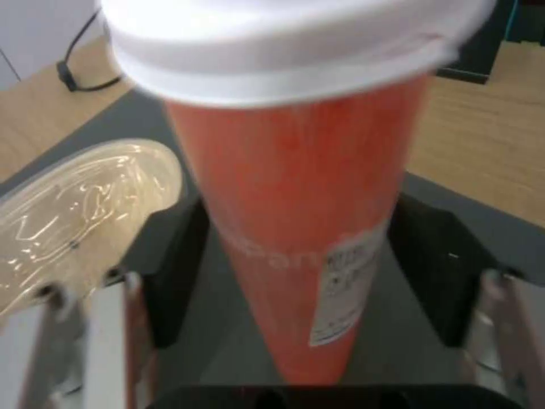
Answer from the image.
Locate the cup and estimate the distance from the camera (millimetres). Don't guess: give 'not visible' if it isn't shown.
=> [300, 228], 70 millimeters
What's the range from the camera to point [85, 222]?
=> ~223 millimeters
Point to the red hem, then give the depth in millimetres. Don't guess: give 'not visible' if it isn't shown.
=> not visible
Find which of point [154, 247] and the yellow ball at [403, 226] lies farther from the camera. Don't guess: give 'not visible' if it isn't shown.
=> not visible
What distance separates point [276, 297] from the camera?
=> ~98 millimeters
